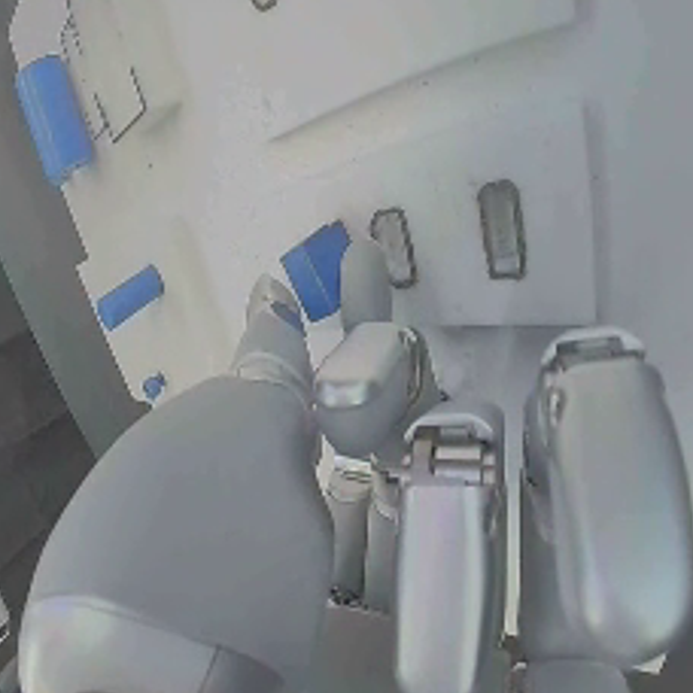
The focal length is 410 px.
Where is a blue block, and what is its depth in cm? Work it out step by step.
Pixel: (44, 89)
Edge pixels: (34, 61), (72, 170)
Apparent size = sqrt((72 - 34)**2 + (170 - 61)**2) = 115 px
True size ~ 6.1 cm
Distance = focal length * true size / apparent size = 410 * 6.1 / 115 = 21.7 cm
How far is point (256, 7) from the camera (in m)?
0.120
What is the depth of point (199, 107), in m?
0.163
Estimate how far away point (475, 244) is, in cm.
11.4
